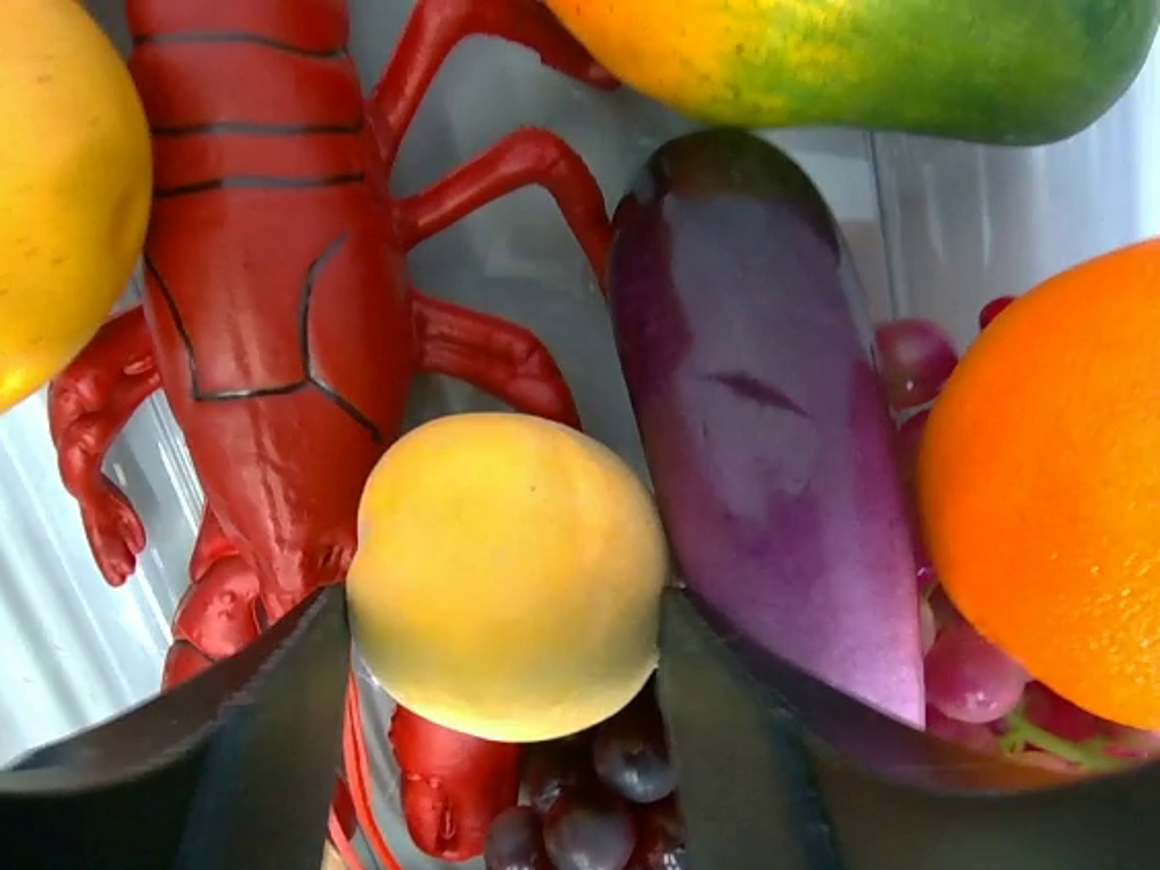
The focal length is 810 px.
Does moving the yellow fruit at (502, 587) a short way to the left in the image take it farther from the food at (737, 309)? Yes.
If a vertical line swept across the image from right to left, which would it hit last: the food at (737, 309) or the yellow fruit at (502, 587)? The yellow fruit.
